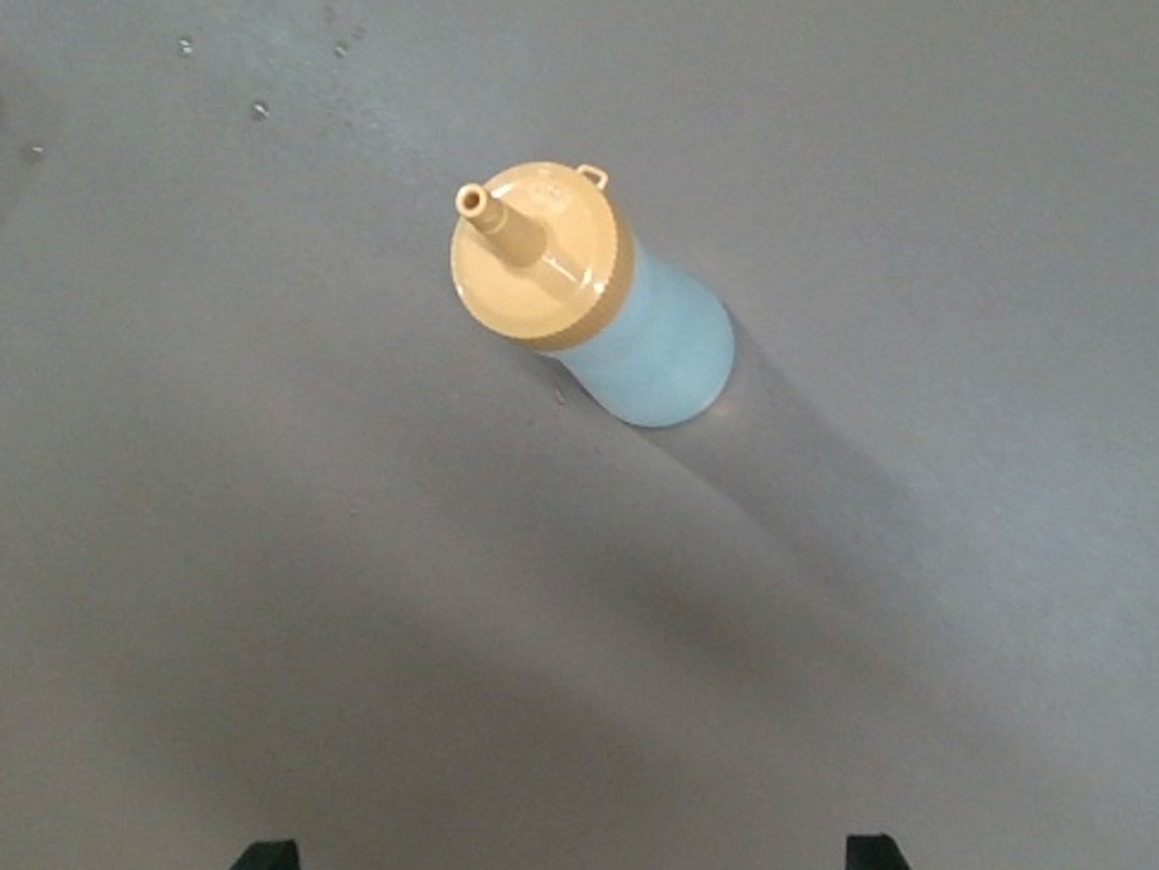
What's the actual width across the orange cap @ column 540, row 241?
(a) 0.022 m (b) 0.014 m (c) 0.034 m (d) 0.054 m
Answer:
d
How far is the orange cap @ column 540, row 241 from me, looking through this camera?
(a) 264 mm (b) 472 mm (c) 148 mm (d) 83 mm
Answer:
a
